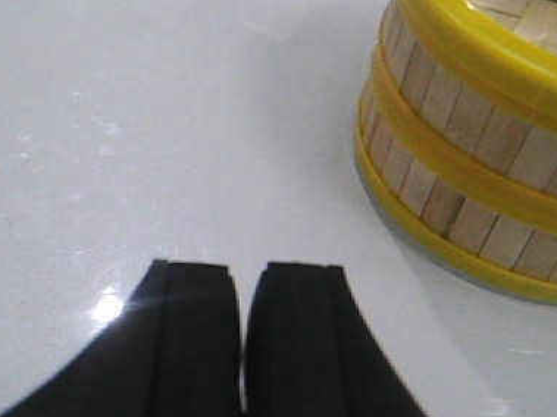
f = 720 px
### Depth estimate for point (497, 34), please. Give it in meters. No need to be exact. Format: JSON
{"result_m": 0.31}

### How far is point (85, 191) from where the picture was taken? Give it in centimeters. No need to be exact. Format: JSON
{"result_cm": 41}

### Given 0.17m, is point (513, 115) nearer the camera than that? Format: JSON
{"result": false}

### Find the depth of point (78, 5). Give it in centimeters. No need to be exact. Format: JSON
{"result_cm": 52}

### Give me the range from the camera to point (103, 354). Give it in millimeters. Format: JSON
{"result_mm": 86}

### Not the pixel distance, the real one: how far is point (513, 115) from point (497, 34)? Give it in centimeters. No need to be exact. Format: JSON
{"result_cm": 4}

